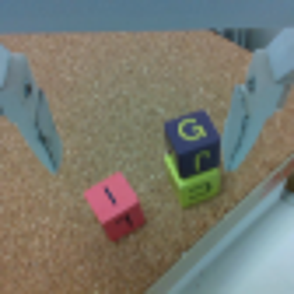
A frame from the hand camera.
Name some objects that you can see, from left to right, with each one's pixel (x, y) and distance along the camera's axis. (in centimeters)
red letter block: [113, 201], 29.6 cm
green letter block: [190, 190], 29.9 cm
white tray: [250, 250], 39.9 cm

